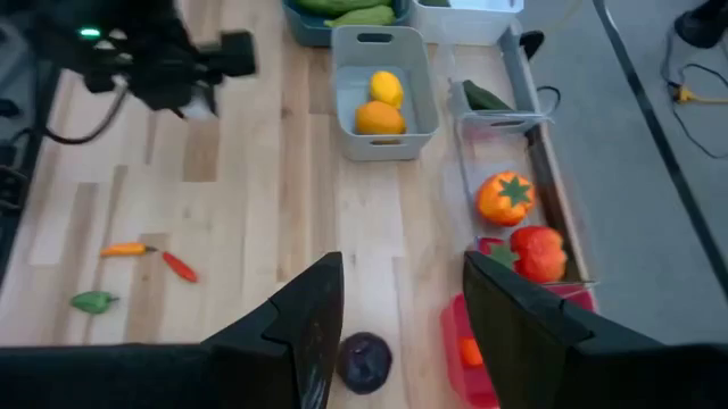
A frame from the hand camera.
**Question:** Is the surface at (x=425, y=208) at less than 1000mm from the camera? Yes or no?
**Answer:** Yes.

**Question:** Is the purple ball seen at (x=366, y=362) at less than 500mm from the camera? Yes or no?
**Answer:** Yes.

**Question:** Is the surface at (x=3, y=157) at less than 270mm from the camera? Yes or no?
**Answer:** No.

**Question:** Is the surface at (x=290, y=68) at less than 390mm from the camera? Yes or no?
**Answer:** No.

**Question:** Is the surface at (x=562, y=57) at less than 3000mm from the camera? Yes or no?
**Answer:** Yes.

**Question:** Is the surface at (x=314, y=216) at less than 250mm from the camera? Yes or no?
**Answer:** No.

